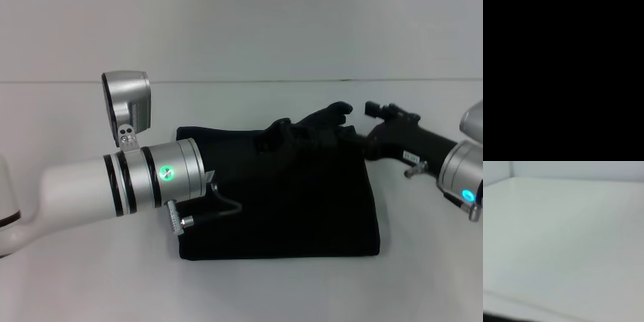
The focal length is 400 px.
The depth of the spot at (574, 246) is 0.623 m.
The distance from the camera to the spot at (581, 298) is 0.468 m.
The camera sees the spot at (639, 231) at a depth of 0.664 m.
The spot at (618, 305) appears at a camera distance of 0.447 m.
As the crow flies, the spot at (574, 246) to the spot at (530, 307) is 0.186 m.
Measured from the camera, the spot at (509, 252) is 0.616 m away.
